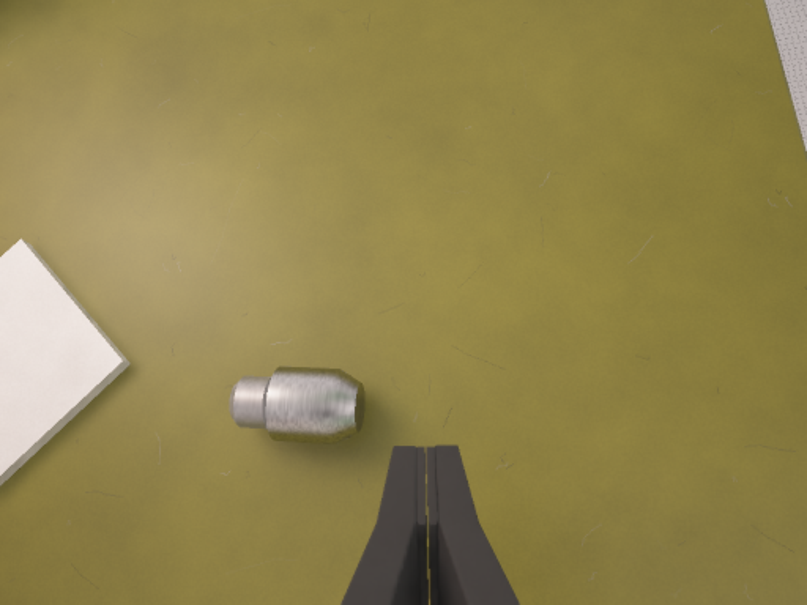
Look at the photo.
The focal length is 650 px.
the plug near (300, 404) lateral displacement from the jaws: Left 36mm
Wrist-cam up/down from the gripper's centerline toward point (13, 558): Down
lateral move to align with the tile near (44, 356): Left 131mm
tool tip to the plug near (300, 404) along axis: 68mm
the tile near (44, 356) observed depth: 228mm
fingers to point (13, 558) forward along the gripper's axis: 64mm
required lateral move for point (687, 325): Right
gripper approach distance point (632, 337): 92mm
